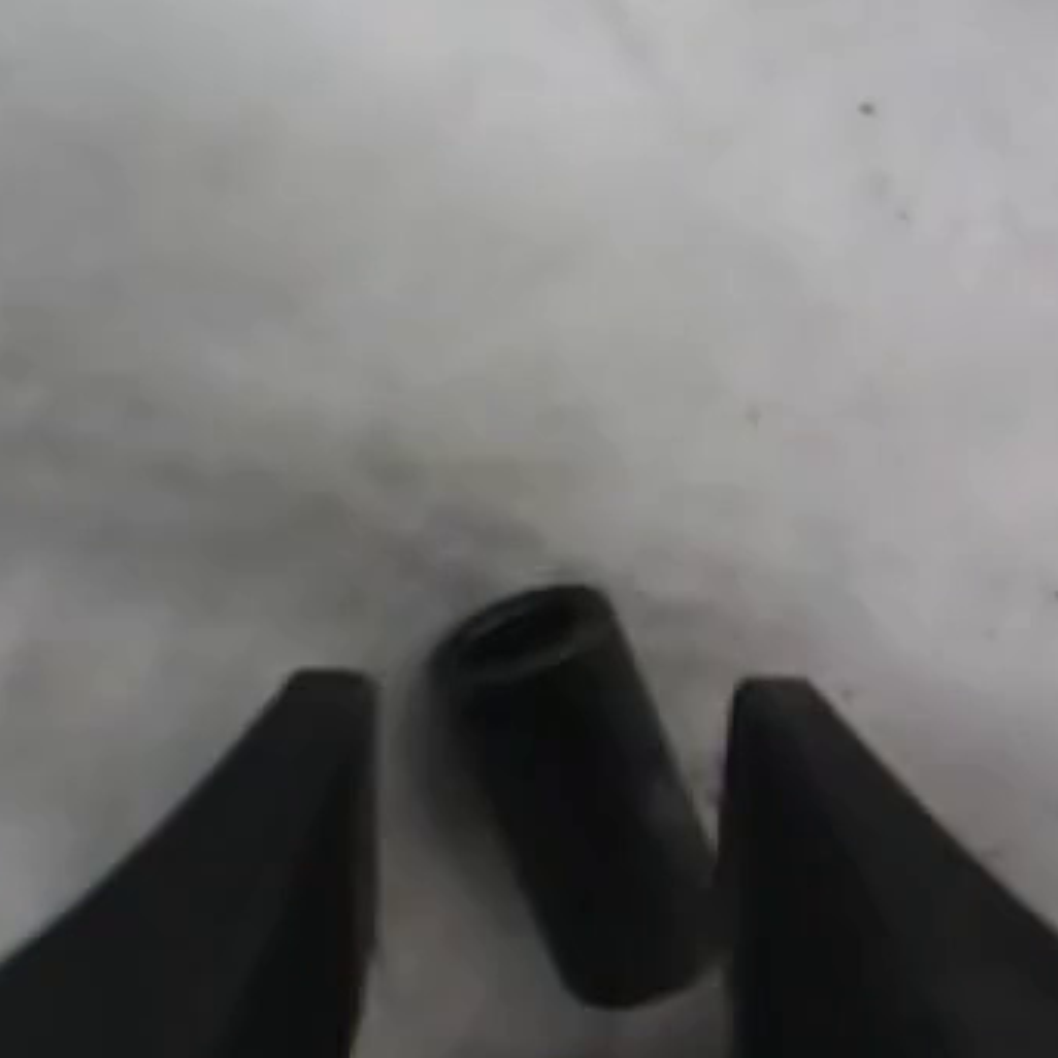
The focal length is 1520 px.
How long is the dark sleeve from one end to the other?
[A] 8 cm
[B] 4 cm
[C] 18 cm
[D] 2 cm
=> B
From the camera, how far is the dark sleeve?
[A] 13 cm
[B] 81 cm
[C] 45 cm
[D] 24 cm
=> A
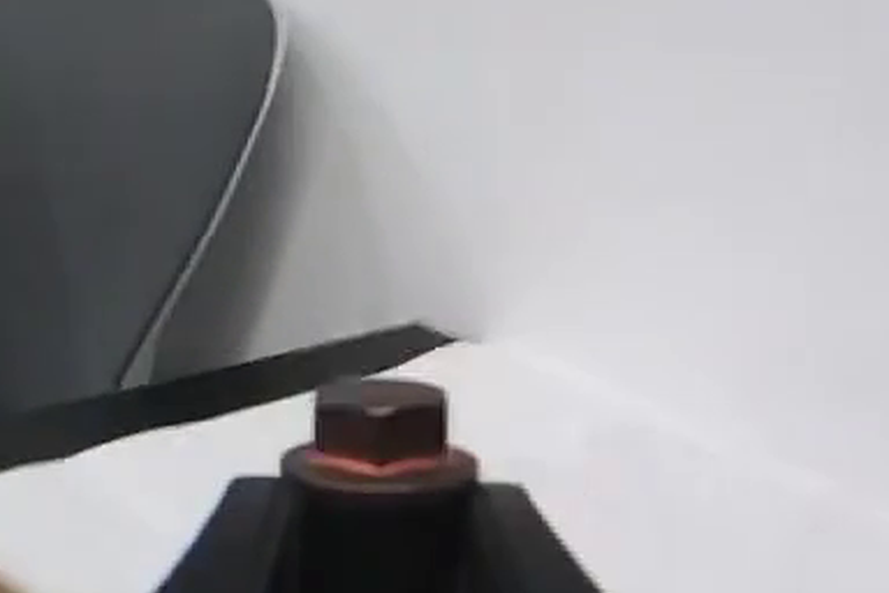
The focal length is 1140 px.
From the camera, how far is the grey chair?
[A] 190 cm
[B] 100 cm
=> B
